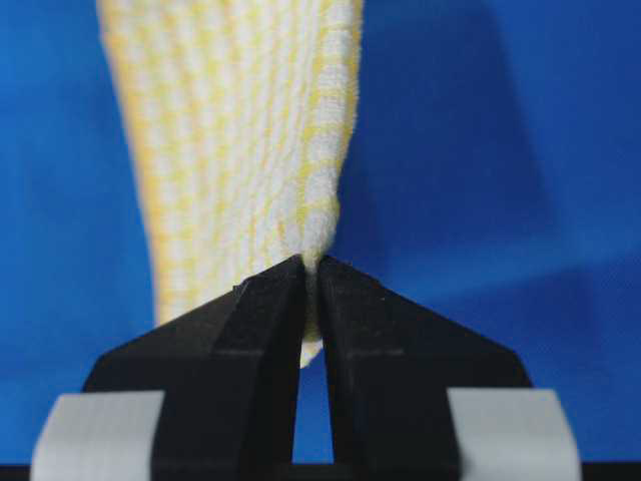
> camera to point [554, 359] distance pls
Answer in m. Reply in plain English.
From the viewpoint of this photo, point [554, 359] is 0.258 meters away.
> Please estimate how far point [154, 185] lies from point [554, 359]. Answer in m. Reply in plain English.
The segment joining point [154, 185] and point [554, 359] has a length of 0.181 meters.
> What is the distance between the camera and point [487, 189]? Answer in m. Reply in plain English.
The camera's distance to point [487, 189] comes out to 0.272 meters.
> What's the straight distance from point [449, 304] over to point [94, 110]? Answer in m. Reply in plain English.
Point [94, 110] lies at a distance from point [449, 304] of about 0.180 meters.
> Given 0.19 meters, is point [449, 304] nearer the camera than that?
no
> How distant is point [479, 124] from point [548, 259]? Answer in m. Reply in plain English.
The direct distance between point [548, 259] and point [479, 124] works out to 0.063 meters.
> Distance of point [154, 185] from the lens? Answer in m. Reply in plain English.
The camera is separated from point [154, 185] by 0.283 meters.
> Is point [479, 124] at less than 0.2 meters from the camera?
no
